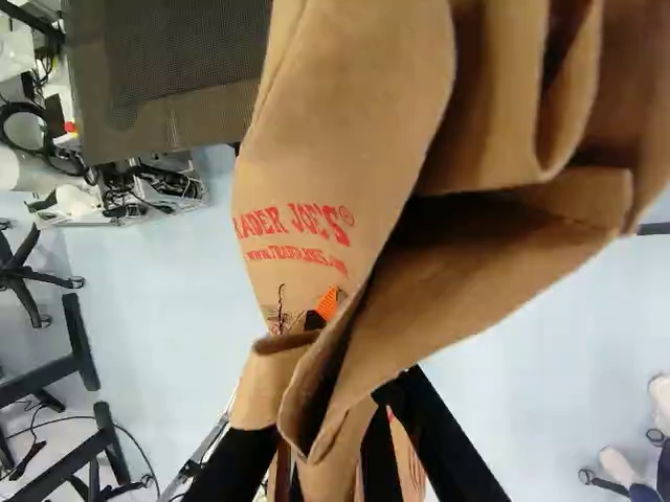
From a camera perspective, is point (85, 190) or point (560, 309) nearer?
point (85, 190)

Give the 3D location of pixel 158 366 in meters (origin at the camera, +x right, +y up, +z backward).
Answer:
(-1.061, -0.599, -1.405)

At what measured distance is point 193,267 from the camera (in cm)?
130.0

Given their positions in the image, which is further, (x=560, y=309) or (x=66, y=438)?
(x=66, y=438)

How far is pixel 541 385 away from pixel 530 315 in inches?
13.96

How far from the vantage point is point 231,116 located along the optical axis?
0.526 m

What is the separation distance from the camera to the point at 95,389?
1448mm

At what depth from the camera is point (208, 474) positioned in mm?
81

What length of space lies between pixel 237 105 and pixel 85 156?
40.5 cm

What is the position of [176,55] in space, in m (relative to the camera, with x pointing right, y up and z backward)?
(-0.361, 0.439, -0.520)

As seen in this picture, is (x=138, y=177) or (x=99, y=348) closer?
(x=138, y=177)

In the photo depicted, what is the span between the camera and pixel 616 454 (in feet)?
3.809

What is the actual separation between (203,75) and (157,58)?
0.117 m

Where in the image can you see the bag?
[315,156]

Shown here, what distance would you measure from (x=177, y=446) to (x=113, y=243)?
1.239m

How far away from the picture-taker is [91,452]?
1.346 meters

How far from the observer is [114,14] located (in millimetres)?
522

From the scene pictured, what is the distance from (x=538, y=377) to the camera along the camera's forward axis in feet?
3.798
